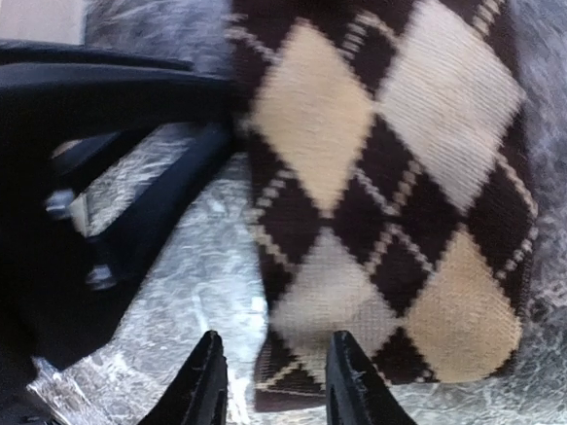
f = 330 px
Compute the depth of the surface at x=97, y=152 in camera coordinates. A rough figure will do. Tell me briefly.
That's 9 centimeters.
Now find how far the surface at x=119, y=147 is from the surface at x=557, y=156. A rough figure will do. Tell me briefly.
~13 centimeters
Tell me: the surface at x=145, y=402 or the surface at x=241, y=99, which is nearer the camera? Tell me briefly.
It's the surface at x=241, y=99.
The surface at x=119, y=147 is how far from the camera? A rough figure will do. Tell me briefly.
The surface at x=119, y=147 sits about 10 centimeters away.
Distance of the surface at x=159, y=19 from the lens? A rough figure will do. Tell me briefly.
Roughly 12 centimeters.
the depth at the surface at x=331, y=251? A rough figure will do. Tell me briefly.
I'd say 9 centimeters.
Say the depth of the surface at x=557, y=156. A rough figure will do. Tell me briefly.
7 centimeters, roughly.
